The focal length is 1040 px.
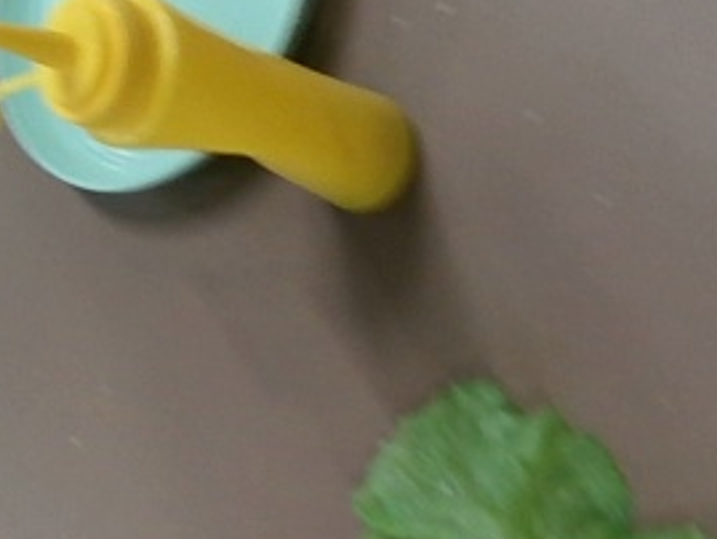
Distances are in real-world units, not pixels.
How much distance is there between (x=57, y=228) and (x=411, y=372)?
0.22 m

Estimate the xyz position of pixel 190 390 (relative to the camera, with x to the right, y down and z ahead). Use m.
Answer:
(-0.075, 0.055, 0.462)

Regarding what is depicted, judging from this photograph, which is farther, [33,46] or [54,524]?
[54,524]

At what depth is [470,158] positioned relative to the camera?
39.6 centimetres

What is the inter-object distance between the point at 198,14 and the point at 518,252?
19.6 cm

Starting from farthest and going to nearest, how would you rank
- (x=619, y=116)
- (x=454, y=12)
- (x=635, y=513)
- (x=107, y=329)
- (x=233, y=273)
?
(x=107, y=329) > (x=233, y=273) > (x=454, y=12) > (x=619, y=116) > (x=635, y=513)

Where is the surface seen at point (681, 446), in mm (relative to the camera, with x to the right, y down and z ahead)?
(107, 59, 335)

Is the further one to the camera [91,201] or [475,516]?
[91,201]

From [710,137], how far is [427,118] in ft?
0.37

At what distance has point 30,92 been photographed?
1.706ft

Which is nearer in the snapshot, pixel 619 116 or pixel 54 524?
pixel 619 116

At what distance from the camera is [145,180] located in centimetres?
45.6

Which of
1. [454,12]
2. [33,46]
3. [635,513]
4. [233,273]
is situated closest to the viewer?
[33,46]

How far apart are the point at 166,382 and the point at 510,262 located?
0.582 feet

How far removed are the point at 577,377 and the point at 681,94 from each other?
10.3 centimetres

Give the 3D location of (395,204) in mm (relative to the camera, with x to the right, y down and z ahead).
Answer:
(15, -25, 412)

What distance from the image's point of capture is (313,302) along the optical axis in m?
0.43

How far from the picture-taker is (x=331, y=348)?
421mm

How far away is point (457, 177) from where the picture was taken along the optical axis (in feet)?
1.31

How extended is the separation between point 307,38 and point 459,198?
0.11 meters

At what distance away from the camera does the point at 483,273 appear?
38.6 centimetres

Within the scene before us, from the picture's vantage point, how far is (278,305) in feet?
1.44

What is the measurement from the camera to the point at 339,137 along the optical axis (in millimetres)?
369
